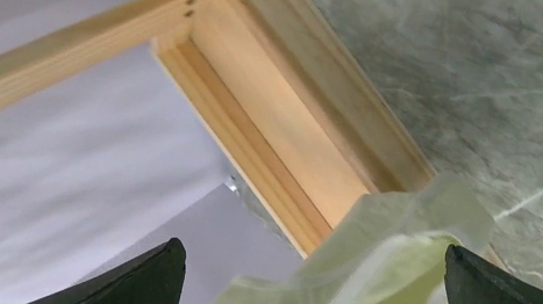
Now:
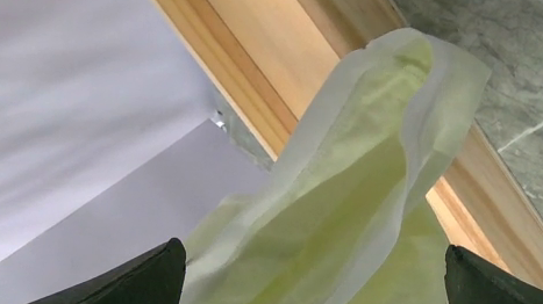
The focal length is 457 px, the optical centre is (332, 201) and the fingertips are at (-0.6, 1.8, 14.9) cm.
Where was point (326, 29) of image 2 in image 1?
[325, 124]
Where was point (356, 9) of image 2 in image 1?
[351, 107]
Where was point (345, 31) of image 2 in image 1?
[342, 126]
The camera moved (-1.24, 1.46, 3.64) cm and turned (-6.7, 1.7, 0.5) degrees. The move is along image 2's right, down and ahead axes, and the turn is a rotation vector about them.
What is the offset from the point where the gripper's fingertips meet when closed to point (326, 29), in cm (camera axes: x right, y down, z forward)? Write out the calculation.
Match in image 1: (325, 124)
Lens distortion: small
Corrected for the turn = (325, 124) rotated by (6.7, -1.7, -0.5) degrees = (310, 68)
Parallax in y = 68 − 29 = 39 px
Pixels from centre = 68 − 201 = -133 px
Depth = (focal length × move down − pixels from centre × move ahead) ÷ parallax = (457 × 1.46 − (-133) × 3.64) ÷ 39 = (667.22 − (-484.12)) ÷ 39 = 1151.34 ÷ 39 = 29.5 cm
Right of the camera = (x − centre x) × depth ÷ focal length = (326 − 332) × 29.5 ÷ 457 = -0.4 cm
Down from the camera = (y − centre y) × depth ÷ focal length = (29 − 201) × 29.5 ÷ 457 = -11.1 cm
Offset = (right, down, depth) − fingertips = (-0.4, -11.1, 29.5) − (-0.6, 1.8, 14.9) = (0.2, -12.9, 14.6) cm
Between the fingers? no
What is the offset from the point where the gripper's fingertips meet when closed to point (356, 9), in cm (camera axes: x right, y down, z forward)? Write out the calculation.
Match in image 1: (351, 107)
Lens distortion: small
Corrected for the turn = (351, 107) rotated by (6.7, -1.7, -0.5) degrees = (337, 50)
Parallax in y = 50 − 9 = 41 px
Pixels from centre = 50 − 201 = -151 px
Depth = (focal length × move down − pixels from centre × move ahead) ÷ parallax = (457 × 1.46 − (-151) × 3.64) ÷ 41 = (667.22 − (-549.64)) ÷ 41 = 1216.86 ÷ 41 = 29.7 cm
Right of the camera = (x − centre x) × depth ÷ focal length = (356 − 332) × 29.7 ÷ 457 = 1.6 cm
Down from the camera = (y − centre y) × depth ÷ focal length = (9 − 201) × 29.7 ÷ 457 = -12.5 cm
Offset = (right, down, depth) − fingertips = (1.6, -12.5, 29.7) − (-0.6, 1.8, 14.9) = (2.2, -14.3, 14.8) cm
Between the fingers? no
